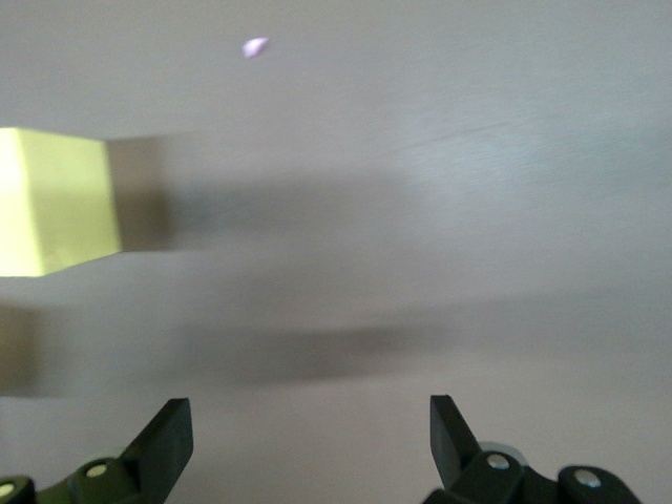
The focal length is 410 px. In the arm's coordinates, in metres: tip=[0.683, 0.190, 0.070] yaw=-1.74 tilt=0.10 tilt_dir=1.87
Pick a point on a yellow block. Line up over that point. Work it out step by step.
Yellow block: pixel (57, 198)
Where the gripper would land: (329, 336)
Gap right in the picture ~ -0.123 m
Gap up in the picture ~ 0.081 m
Picture right, in the arm's axes = (cos(yaw), sin(yaw)) = (cos(-1.74), sin(-1.74)) = (-0.168, -0.986)
Picture up, in the arm's axes = (-sin(yaw), cos(yaw)) = (0.986, -0.168)
Move = gap right * picture right + gap up * picture up = -0.123 * (-0.168, -0.986) + 0.081 * (0.986, -0.168) = (0.101, 0.108) m
Goal = tip + move = (0.683, 0.190) + (0.101, 0.108) = (0.784, 0.298) m
Distance to move = sqrt(0.101**2 + 0.108**2) = 0.148 m
Lined up before the move (within 0.02 m)? 0.148 >= 0.02, so no
